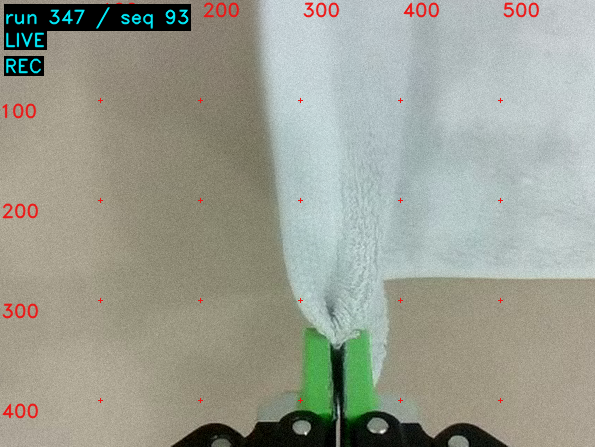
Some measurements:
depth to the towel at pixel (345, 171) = 13.4 cm
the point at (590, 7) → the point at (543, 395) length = 24.1 cm
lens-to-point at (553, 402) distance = 29.6 cm
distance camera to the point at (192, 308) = 26.1 cm
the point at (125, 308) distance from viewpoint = 26.0 cm
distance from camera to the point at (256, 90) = 22.7 cm
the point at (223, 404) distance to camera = 28.2 cm
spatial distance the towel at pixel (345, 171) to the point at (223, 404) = 19.9 cm
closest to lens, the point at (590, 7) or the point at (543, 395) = the point at (590, 7)
